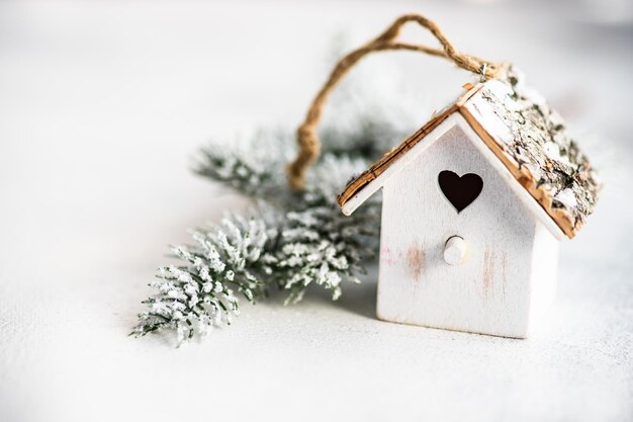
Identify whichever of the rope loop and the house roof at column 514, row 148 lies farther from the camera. the rope loop
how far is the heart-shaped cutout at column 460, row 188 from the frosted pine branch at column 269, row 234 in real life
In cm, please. ~6.9 centimeters
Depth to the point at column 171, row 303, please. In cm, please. ~33.9 centimeters
